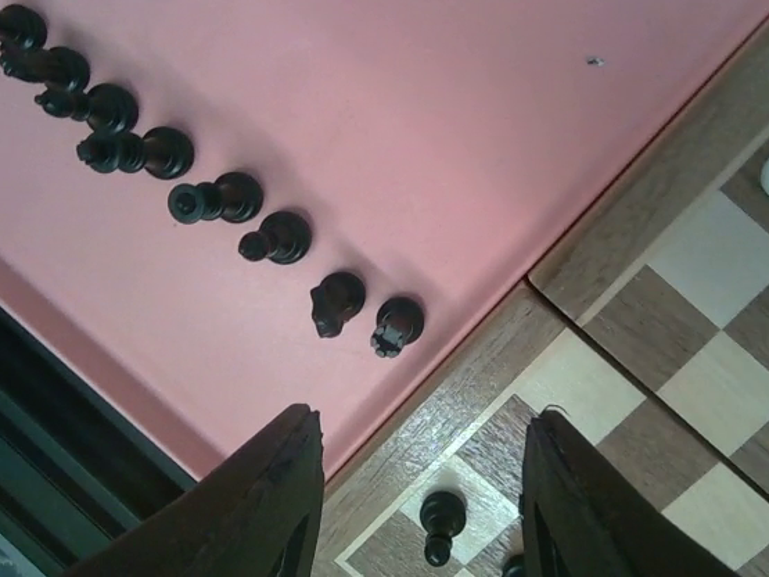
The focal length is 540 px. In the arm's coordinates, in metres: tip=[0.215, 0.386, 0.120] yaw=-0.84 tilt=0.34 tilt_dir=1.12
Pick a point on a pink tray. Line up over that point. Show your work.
Pink tray: at (435, 81)
Spot straight below the gripper: (466, 308)
Error right in the image ≈ -0.012 m
Error up in the image ≈ 0.078 m
Image right, in the arm's axes = (cos(yaw), sin(yaw)) = (cos(-0.84), sin(-0.84)) = (0.667, -0.745)
Image up, in the arm's axes = (-sin(yaw), cos(yaw)) = (0.745, 0.667)
Move = error right * image right + error up * image up = -0.012 * (0.667, -0.745) + 0.078 * (0.745, 0.667) = (0.050, 0.061) m
Target = tip + move = (0.215, 0.386) + (0.050, 0.061) = (0.265, 0.447) m
Length of the move = sqrt(0.050^2 + 0.061^2) = 0.079 m
Lined up before the move (within 0.02 m)? 0.079 >= 0.02, so no
